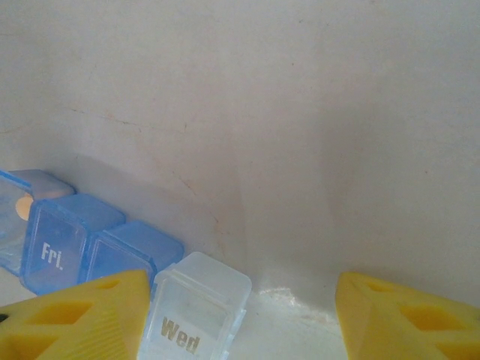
| end effector tip to the strip at (68,240) distance (m) | 0.063 |
